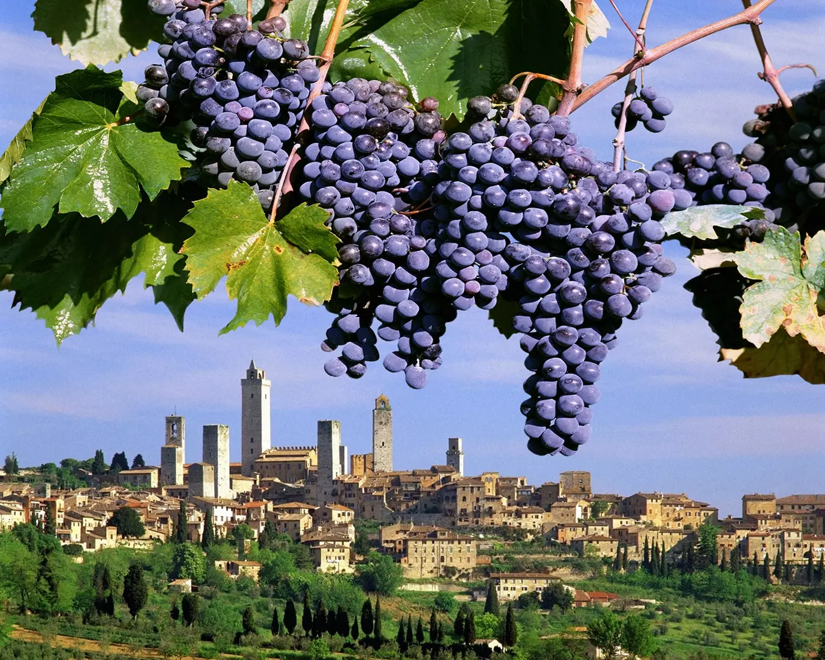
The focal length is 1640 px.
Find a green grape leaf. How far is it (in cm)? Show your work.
Pixel: (258, 253)
Opposite edges: (184, 220), (336, 281)
Apparent size = sqrt((336 - 184)^2 + (281 - 220)^2) = 164 px
True size: about 11.5 cm
Distance from the camera = focal length * true size / apparent size = 1640 * 11.5 / 164 = 115.0 cm
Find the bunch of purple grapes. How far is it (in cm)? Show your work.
Pixel: (645, 111)
Opposite edges: (613, 115), (672, 106)
Apparent size = sqrt((672 - 613)^2 + (115 - 106)^2) = 60 px
True size: about 4.5 cm
Distance from the camera = focal length * true size / apparent size = 1640 * 4.5 / 60 = 123.0 cm
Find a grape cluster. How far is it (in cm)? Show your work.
Pixel: (725, 183)
Opposite edges: (674, 154), (775, 214)
Apparent size = sqrt((775 - 674)^2 + (214 - 154)^2) = 117 px
True size: about 9.0 cm
Distance from the camera = focal length * true size / apparent size = 1640 * 9.0 / 117 = 126.2 cm
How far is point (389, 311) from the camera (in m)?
1.18
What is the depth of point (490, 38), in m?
1.37
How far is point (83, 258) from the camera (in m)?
1.38
